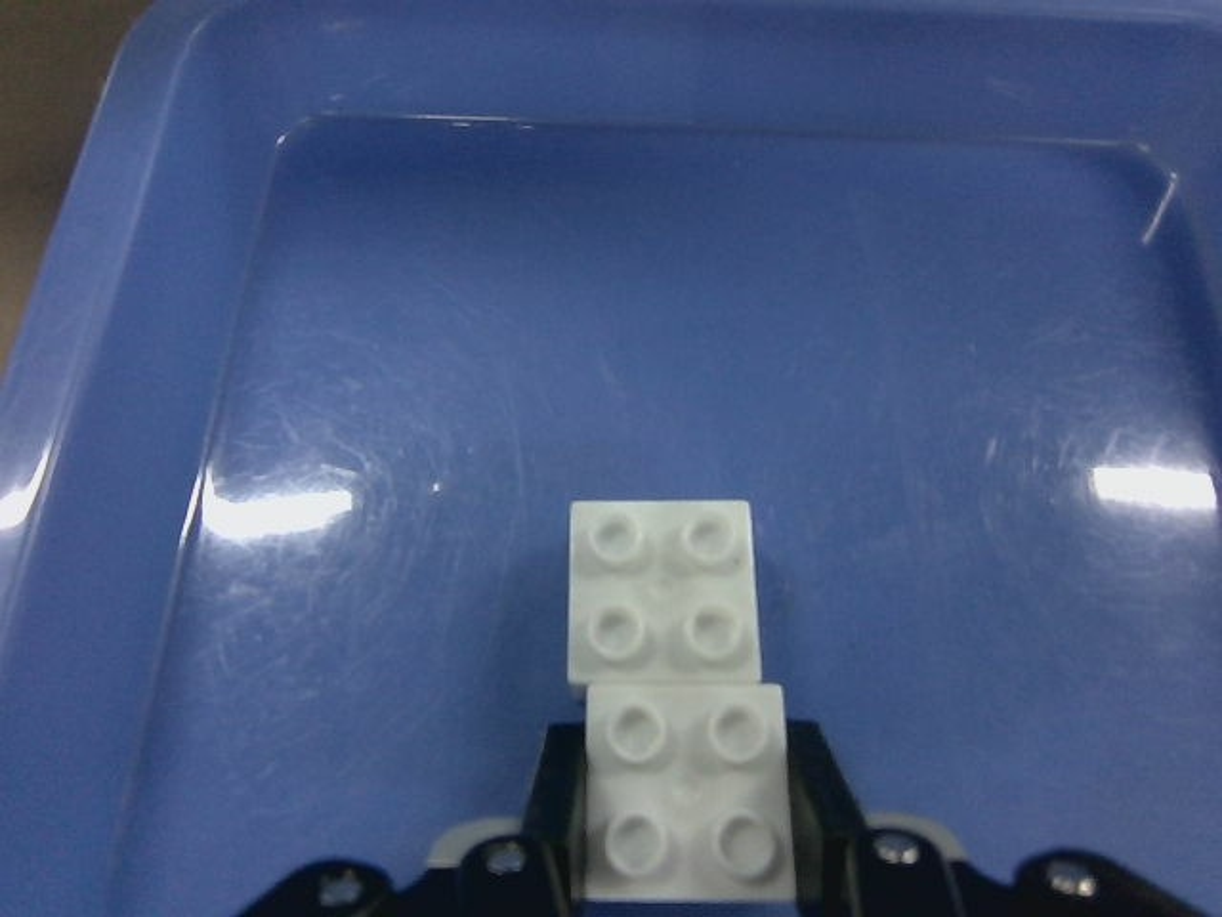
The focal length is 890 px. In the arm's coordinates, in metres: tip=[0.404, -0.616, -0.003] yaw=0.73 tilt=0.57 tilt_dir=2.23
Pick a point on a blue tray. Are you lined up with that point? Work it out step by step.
Blue tray: pixel (409, 277)
Spot straight below the gripper: (680, 778)
Offset right in the image ≈ -0.057 m
Offset up in the image ≈ 0.106 m
Image right, in the arm's axes = (cos(yaw), sin(yaw)) = (cos(0.73), sin(0.73)) = (0.745, 0.667)
Image up, in the arm's axes = (-sin(yaw), cos(yaw)) = (-0.667, 0.745)
Move = offset right × image right + offset up × image up = -0.057 × (0.745, 0.667) + 0.106 × (-0.667, 0.745) = (-0.113, 0.041) m
Goal = tip + move = (0.404, -0.616) + (-0.113, 0.041) = (0.291, -0.575) m
Distance to move = √((-0.113)² + 0.041²) = 0.120 m
Lined up (within 0.02 m)? 0.120 ≥ 0.02, so no
